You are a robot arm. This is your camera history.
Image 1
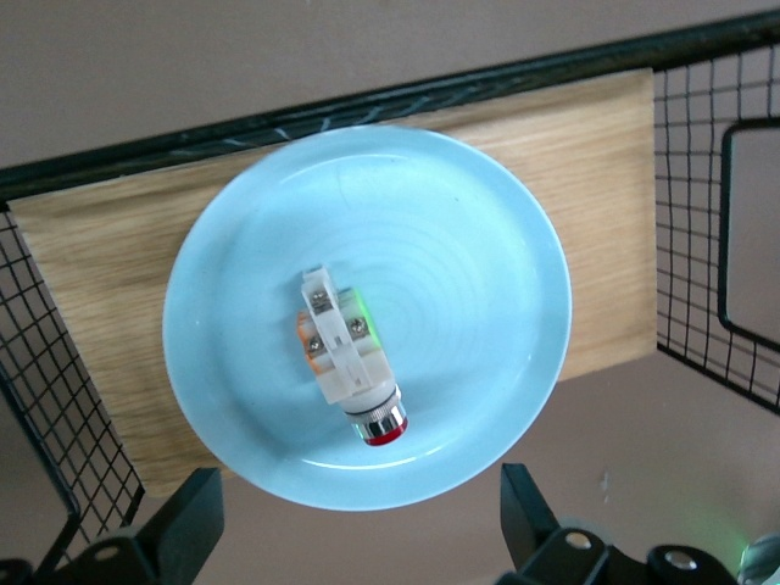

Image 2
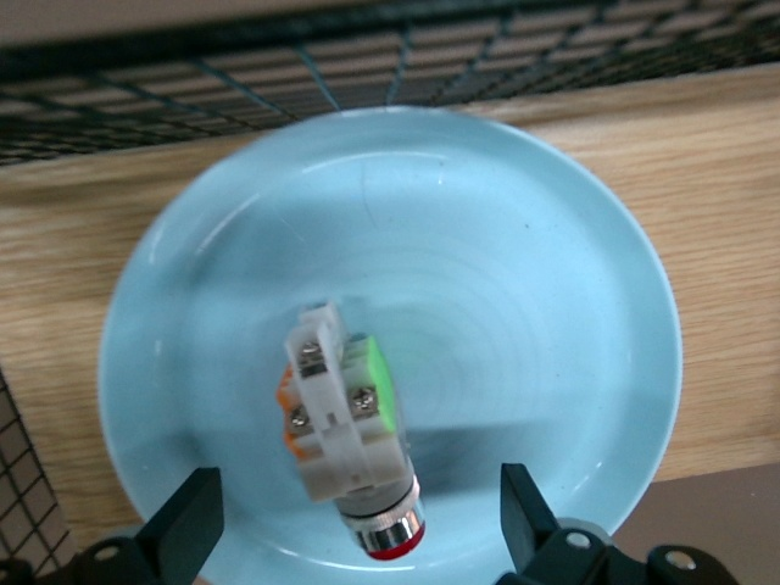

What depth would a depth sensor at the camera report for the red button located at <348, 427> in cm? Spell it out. thirteen centimetres
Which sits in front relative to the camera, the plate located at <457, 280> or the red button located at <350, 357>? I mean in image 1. the red button
